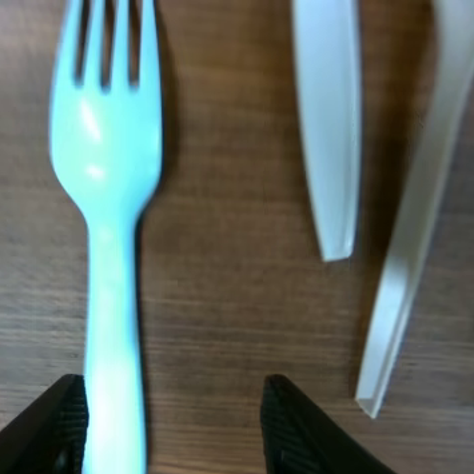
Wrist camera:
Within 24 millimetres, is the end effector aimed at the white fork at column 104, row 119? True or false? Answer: false
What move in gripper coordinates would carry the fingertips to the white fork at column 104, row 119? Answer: 16 millimetres left, 53 millimetres up and 31 millimetres forward
